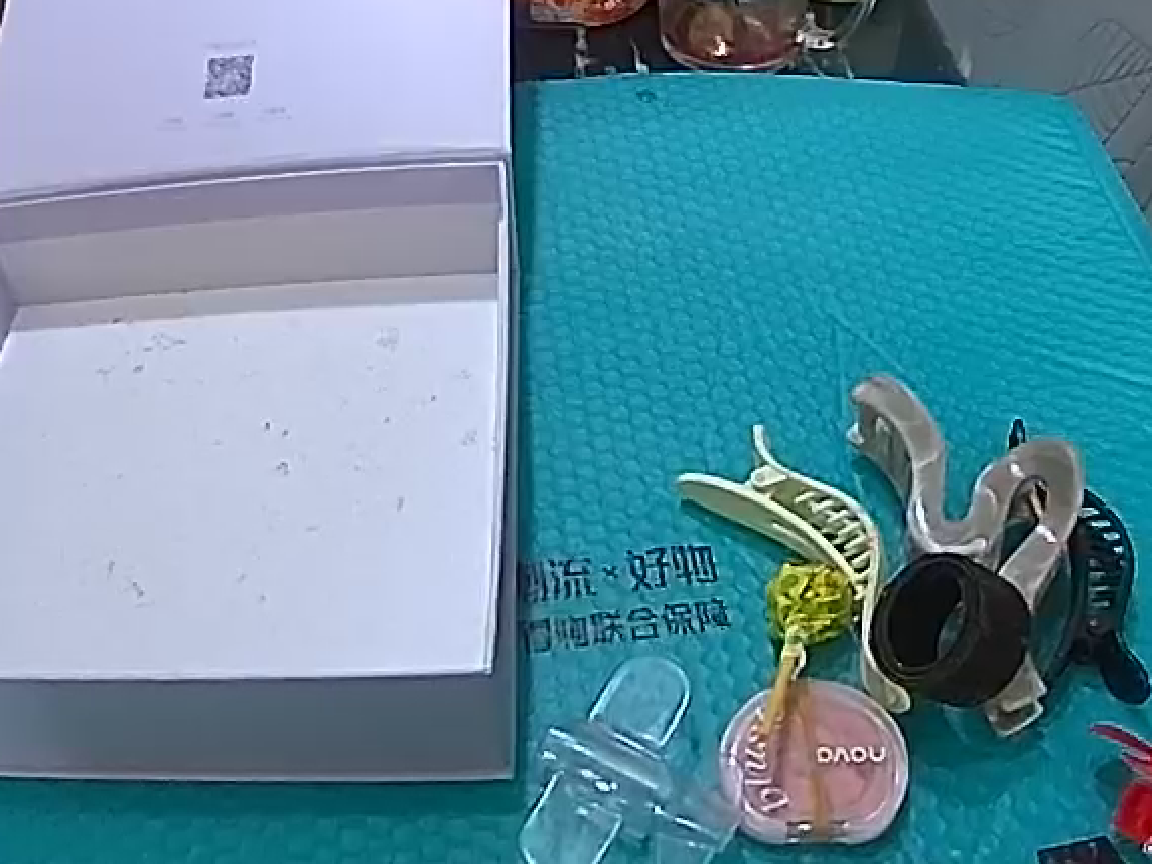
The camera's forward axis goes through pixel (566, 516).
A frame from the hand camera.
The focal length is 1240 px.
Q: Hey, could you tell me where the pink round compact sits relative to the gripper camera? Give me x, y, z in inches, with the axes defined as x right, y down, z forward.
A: (3.0, 2.8, 13.4)
